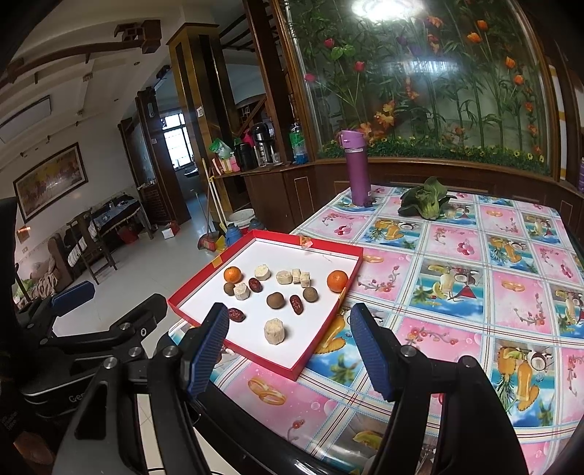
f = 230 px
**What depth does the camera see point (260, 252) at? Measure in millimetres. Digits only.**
471

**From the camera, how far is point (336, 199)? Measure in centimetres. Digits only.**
66.0

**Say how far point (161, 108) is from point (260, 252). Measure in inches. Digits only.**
218.5

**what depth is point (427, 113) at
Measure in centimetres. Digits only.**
96.7

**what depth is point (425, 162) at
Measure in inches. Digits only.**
41.6

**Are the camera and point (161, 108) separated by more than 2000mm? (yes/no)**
yes

